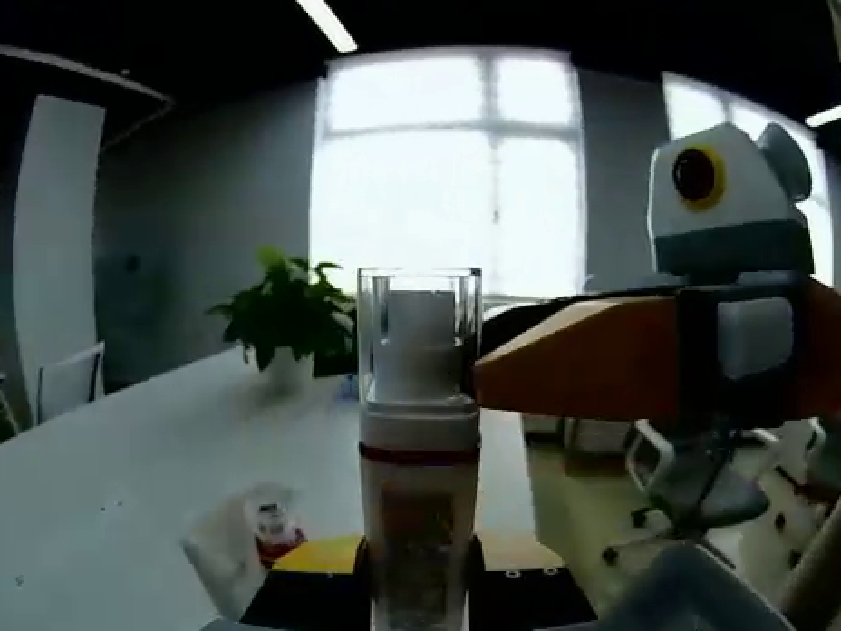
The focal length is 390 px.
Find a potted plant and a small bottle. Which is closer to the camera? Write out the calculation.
Potted plant: pixel (296, 314), depth ≈ 94.1 cm
Small bottle: pixel (415, 316), depth ≈ 7.9 cm
Depths: 7.9 < 94.1
Closer to the camera: small bottle
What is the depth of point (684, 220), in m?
0.120
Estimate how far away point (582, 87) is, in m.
1.747
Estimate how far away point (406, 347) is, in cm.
8.1
